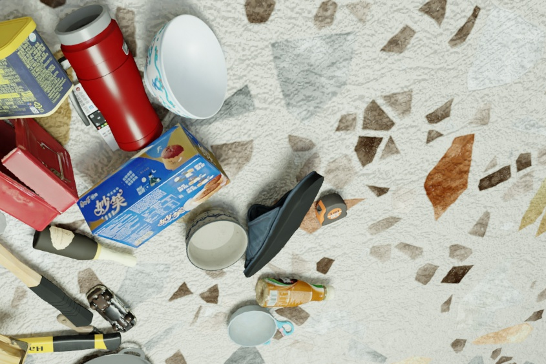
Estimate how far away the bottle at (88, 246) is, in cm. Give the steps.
Opposite edges: (34, 234), (136, 261)
Real span parallel to the image plane ~ 18.6 cm
Apparent span = sqrt((136 - 34)**2 + (261 - 234)**2) = 106 px
Focal length ~ 590 px
Distance from the camera = focal length * real span / apparent span = 590 * 18.6 / 106 = 103.5 cm
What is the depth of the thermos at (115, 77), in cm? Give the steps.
Opposite edges: (76, 10), (143, 148)
Real span parallel to the image plane ~ 22.0 cm
Apparent span = sqrt((143 - 76)**2 + (148 - 10)**2) = 153 px
Distance from the camera = focal length * real span / apparent span = 590 * 22.0 / 153 = 84.8 cm
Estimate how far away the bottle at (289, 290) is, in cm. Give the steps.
Opposite edges: (255, 291), (332, 291)
Real span parallel to the image plane ~ 16.0 cm
Apparent span = 332 - 255 = 77 px
Distance from the camera = focal length * real span / apparent span = 590 * 16.0 / 77 = 122.6 cm
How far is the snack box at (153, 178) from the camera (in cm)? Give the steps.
Opposite edges: (94, 235), (208, 149)
Real span parallel to the image plane ~ 22.7 cm
Apparent span = sqrt((208 - 94)**2 + (235 - 149)**2) = 143 px
Distance from the camera = focal length * real span / apparent span = 590 * 22.7 / 143 = 93.7 cm
